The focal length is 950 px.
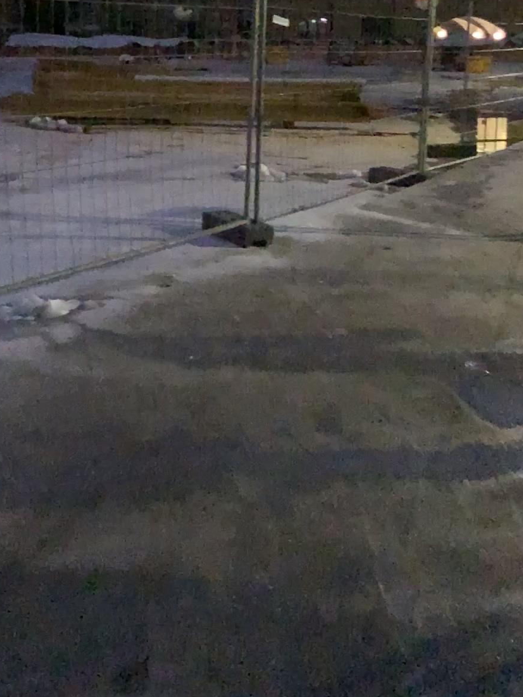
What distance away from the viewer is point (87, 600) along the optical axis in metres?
2.61

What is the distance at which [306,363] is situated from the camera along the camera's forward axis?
446 cm

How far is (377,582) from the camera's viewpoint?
2.77m

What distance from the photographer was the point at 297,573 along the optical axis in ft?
9.14

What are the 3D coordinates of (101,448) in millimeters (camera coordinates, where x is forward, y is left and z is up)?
(3502, 586, -363)

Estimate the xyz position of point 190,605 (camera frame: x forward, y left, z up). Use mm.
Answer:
(2615, 192, -680)

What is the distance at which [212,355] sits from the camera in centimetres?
451

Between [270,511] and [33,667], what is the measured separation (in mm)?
1000

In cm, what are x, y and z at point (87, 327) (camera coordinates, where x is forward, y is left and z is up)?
(474, 87, 10)

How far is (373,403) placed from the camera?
159 inches

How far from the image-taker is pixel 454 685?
2.37 meters

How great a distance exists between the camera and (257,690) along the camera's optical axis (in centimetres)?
231

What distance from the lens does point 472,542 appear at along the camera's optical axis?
9.88 feet
